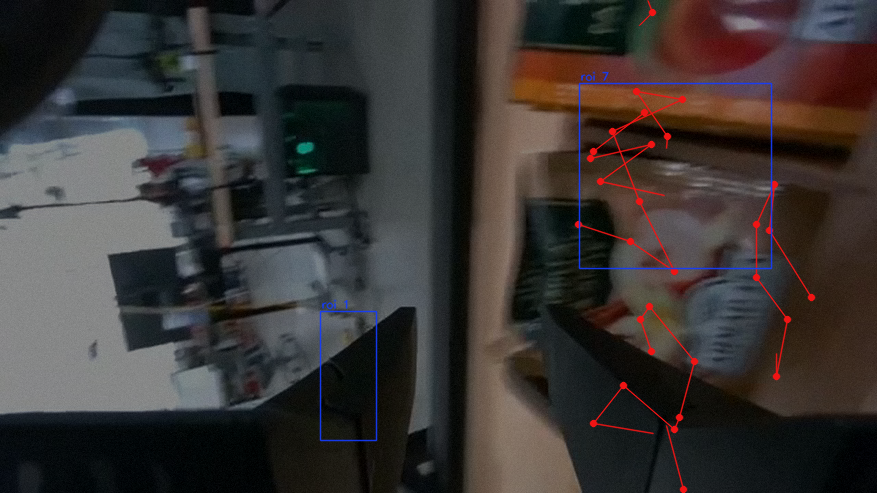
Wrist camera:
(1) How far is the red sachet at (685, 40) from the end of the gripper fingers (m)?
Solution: approximately 0.075 m
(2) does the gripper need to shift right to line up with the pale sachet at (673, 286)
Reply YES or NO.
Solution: YES
